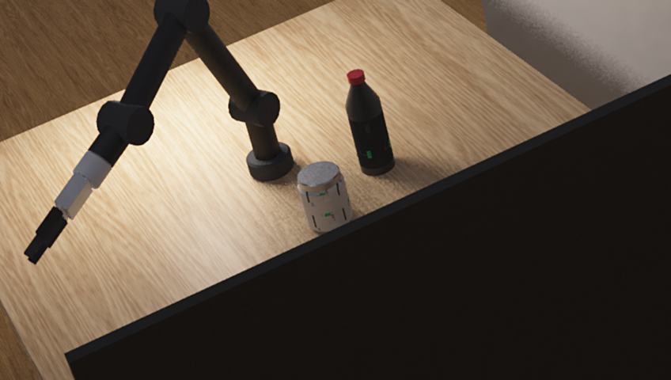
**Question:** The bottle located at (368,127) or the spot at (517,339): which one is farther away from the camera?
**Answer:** The bottle located at (368,127).

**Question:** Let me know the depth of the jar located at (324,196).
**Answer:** 2.80 metres.

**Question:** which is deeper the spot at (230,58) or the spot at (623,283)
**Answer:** The spot at (230,58).

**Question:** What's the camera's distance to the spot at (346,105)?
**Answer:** 2.90 metres.

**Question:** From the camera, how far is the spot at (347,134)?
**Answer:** 3.08 metres.

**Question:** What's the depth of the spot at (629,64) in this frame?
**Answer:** 3.16 metres.

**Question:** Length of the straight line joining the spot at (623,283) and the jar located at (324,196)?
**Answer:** 0.78 metres.

